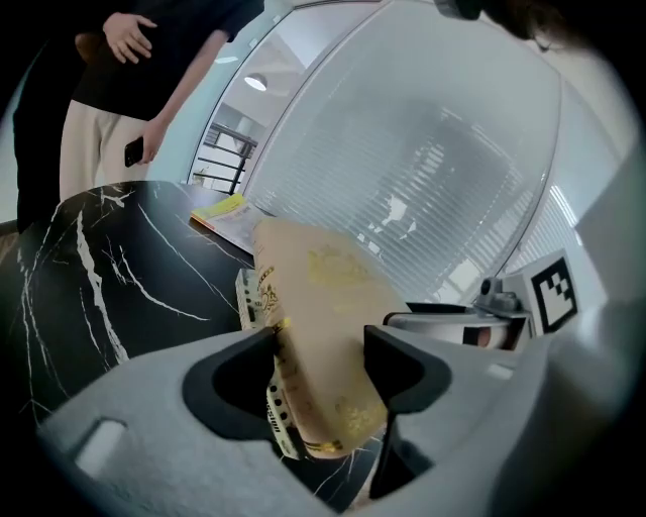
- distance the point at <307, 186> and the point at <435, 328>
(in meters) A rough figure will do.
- Best guess: 0.61 meters.
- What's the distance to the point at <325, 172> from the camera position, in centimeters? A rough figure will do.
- Approximately 54 centimeters.
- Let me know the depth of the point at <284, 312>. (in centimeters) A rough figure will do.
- Close to 10 centimeters.
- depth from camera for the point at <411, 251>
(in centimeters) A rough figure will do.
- Its depth is about 47 centimeters.
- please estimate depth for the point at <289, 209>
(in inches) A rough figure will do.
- 25 inches, roughly.
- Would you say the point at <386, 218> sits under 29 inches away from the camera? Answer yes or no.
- Yes
